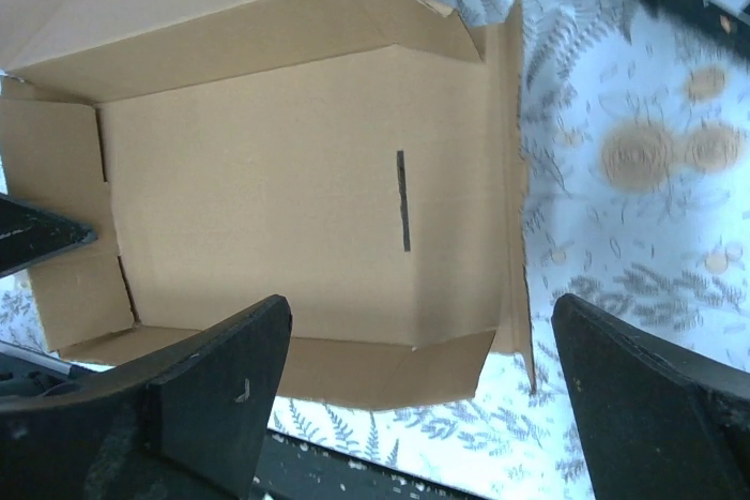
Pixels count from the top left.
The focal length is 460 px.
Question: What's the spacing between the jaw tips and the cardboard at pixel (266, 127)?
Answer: 20.8 cm

